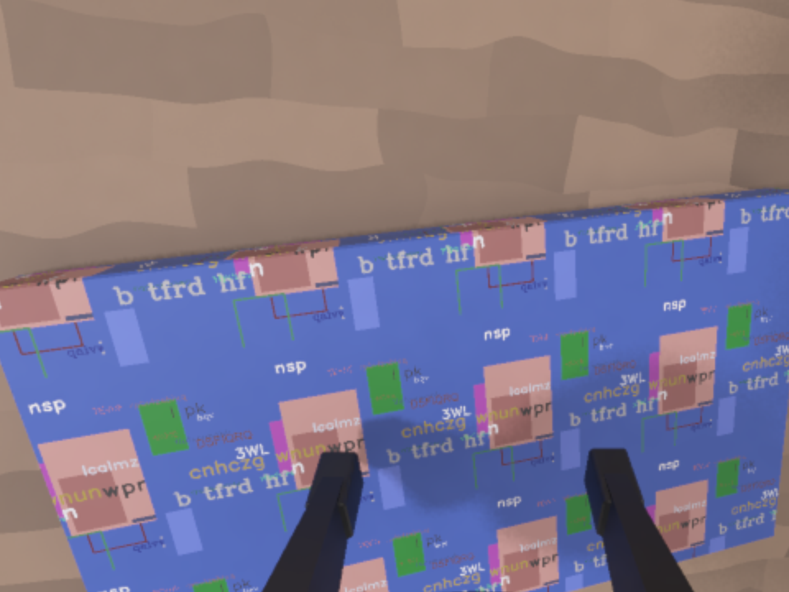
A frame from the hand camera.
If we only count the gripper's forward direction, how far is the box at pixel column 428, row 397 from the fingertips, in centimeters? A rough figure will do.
2
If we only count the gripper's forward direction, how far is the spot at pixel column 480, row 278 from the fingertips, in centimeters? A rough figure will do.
4
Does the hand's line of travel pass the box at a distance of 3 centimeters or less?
Yes
